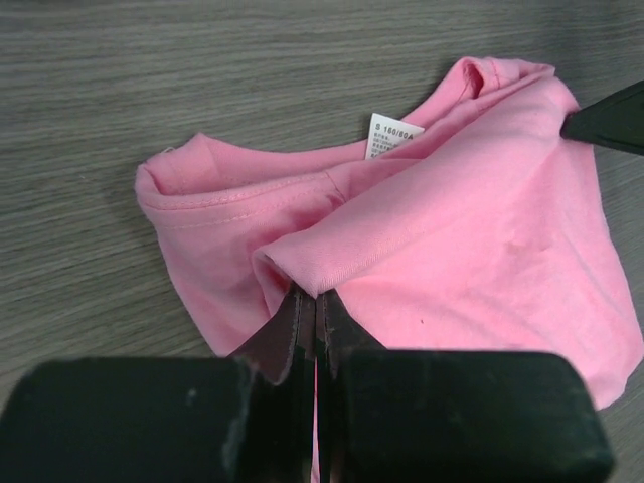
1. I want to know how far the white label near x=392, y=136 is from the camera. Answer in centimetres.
~20.1 centimetres
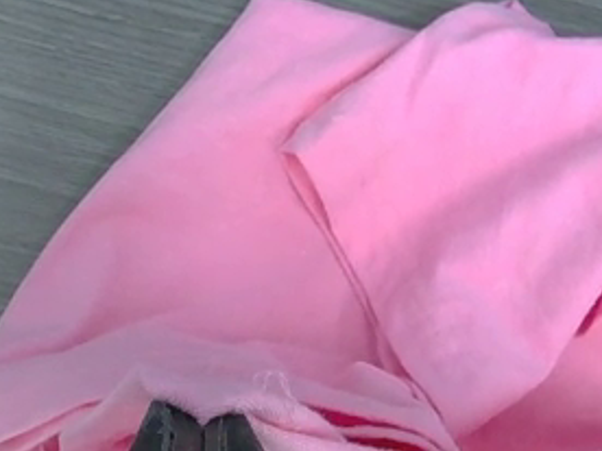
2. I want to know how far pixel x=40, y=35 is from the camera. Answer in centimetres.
~31.0 centimetres
